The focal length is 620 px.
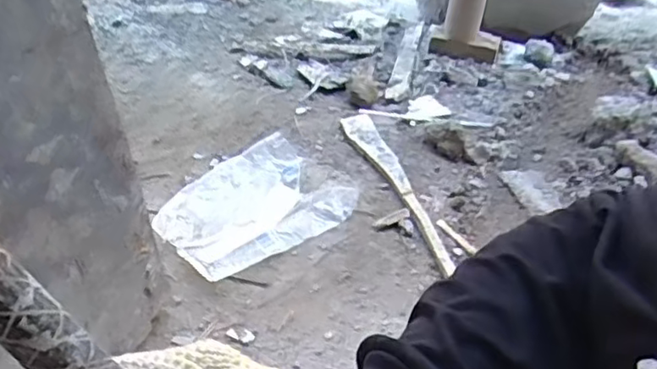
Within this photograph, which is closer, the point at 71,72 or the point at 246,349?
the point at 71,72

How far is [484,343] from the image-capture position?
279mm

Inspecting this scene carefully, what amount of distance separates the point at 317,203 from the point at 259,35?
1.888 ft

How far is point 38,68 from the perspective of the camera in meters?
0.448

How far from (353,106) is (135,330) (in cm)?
56.8

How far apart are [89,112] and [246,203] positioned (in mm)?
356

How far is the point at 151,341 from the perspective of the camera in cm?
66.2

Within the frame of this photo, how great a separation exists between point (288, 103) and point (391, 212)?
317mm

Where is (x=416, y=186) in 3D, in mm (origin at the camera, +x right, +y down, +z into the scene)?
(129, 3, 909)

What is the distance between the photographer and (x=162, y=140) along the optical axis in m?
0.958

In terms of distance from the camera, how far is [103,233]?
55.4cm

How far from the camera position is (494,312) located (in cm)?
29.2

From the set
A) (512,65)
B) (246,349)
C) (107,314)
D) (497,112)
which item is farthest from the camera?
(512,65)

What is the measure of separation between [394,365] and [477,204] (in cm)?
62.7

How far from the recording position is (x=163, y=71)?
111.1cm

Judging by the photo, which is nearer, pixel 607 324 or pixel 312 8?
pixel 607 324

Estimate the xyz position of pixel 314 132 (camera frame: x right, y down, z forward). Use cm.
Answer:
(-2.2, -8.4, 99.9)

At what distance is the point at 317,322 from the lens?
0.689 meters

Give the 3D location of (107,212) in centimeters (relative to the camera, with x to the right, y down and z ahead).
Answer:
(-19.7, 2.4, 55.4)

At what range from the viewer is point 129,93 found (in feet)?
3.441

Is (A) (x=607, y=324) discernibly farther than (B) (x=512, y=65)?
No

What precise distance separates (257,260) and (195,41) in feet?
2.115

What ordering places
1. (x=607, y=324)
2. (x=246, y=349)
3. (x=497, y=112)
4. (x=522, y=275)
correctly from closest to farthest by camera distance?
(x=607, y=324) → (x=522, y=275) → (x=246, y=349) → (x=497, y=112)
